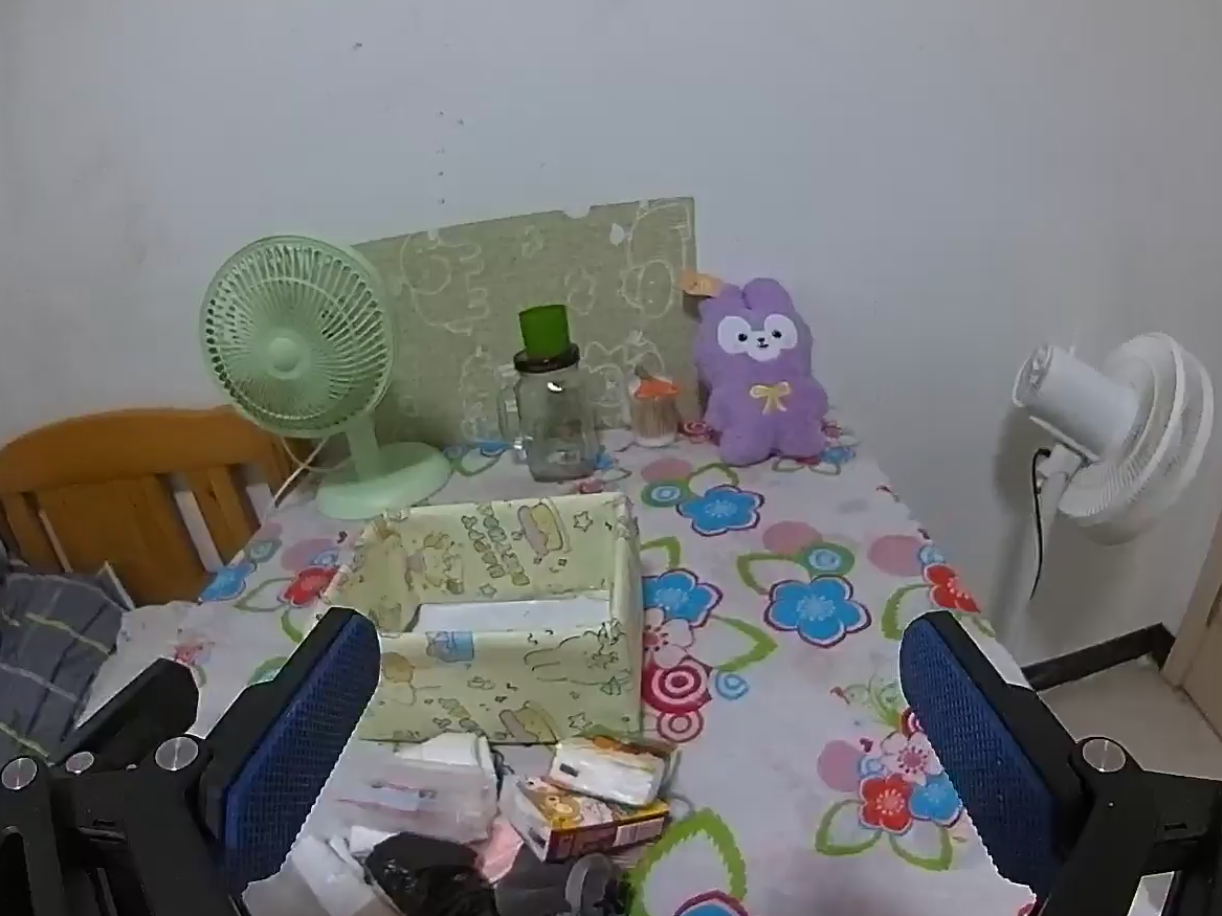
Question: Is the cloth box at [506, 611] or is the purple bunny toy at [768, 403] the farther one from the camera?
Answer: I'd go with the purple bunny toy.

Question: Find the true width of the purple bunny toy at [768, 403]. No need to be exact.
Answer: Something like 12 centimetres.

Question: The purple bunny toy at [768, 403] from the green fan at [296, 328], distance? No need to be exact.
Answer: My estimate is 48 centimetres.

